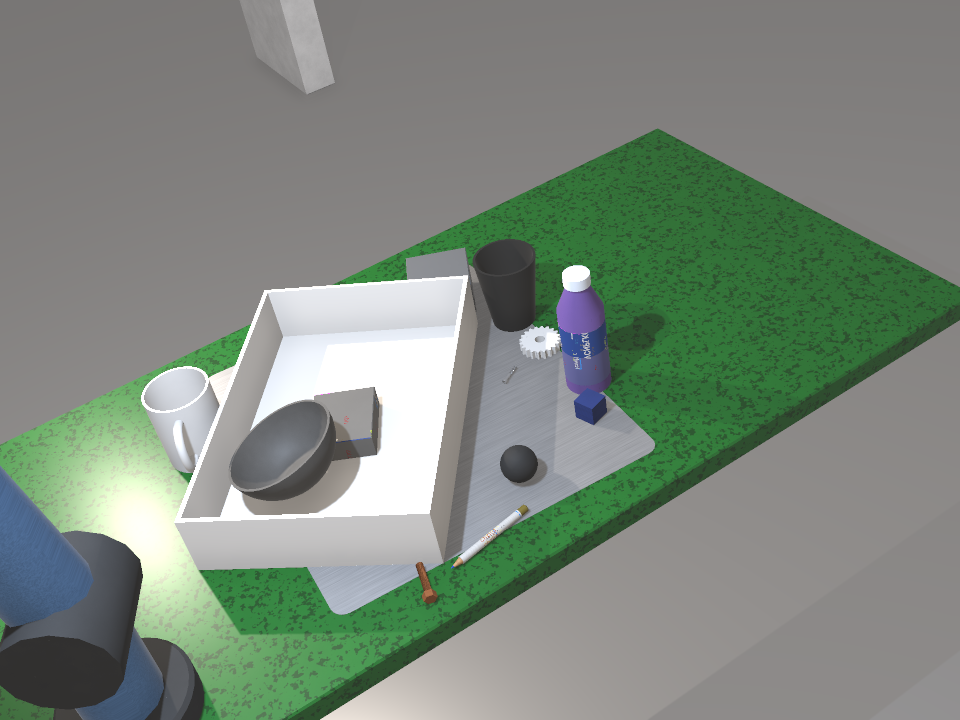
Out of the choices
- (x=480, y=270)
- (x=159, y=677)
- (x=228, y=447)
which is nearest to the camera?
(x=159, y=677)

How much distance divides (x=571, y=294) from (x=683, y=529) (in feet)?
3.149

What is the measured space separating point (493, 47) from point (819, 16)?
1058mm

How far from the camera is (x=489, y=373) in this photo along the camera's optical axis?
129.9cm

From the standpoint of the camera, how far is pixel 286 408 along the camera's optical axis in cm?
120.2

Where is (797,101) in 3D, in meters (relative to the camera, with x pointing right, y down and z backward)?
(0.903, -0.735, -3.108)

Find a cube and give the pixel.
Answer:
(590,406)

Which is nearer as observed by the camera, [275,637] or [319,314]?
[275,637]

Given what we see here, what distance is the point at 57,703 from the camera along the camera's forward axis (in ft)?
2.942

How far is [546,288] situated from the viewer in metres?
1.408

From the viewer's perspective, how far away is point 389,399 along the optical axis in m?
1.287

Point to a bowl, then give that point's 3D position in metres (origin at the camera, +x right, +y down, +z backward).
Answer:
(285,452), at (-0.215, 0.102, -1.208)

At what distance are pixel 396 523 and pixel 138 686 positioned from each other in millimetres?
272

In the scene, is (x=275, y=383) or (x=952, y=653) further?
(x=952, y=653)

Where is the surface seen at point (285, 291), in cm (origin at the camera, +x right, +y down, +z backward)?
(-24.2, -8.5, -136.3)

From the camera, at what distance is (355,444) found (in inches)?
47.48

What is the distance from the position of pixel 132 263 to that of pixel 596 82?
1493 mm

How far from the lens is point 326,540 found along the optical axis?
1083mm

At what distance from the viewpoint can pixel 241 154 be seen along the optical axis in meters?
3.389
